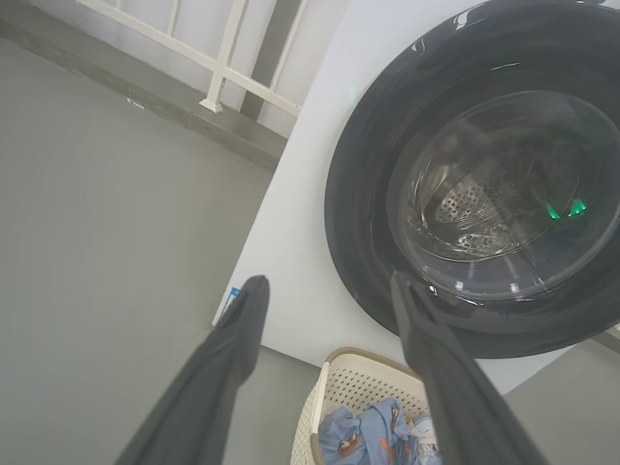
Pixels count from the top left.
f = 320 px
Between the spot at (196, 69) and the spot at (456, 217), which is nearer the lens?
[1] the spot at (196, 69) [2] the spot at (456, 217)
[2]
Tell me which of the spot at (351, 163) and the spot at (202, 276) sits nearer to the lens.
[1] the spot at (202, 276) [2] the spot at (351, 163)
[2]
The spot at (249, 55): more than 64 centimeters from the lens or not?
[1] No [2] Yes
[2]
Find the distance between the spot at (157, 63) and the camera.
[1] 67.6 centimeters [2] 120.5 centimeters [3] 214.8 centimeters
[2]
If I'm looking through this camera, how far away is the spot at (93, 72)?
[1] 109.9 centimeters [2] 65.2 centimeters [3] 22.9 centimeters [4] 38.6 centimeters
[1]
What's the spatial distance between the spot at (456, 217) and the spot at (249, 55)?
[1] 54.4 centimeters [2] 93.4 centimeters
[2]
